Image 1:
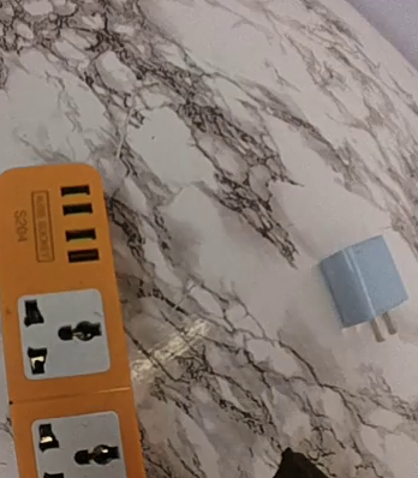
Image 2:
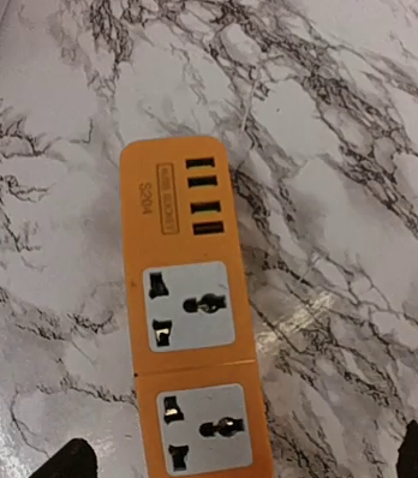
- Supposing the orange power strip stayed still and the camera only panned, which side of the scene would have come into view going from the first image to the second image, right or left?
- left
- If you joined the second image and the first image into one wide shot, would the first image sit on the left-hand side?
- no
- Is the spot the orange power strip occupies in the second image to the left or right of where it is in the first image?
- right
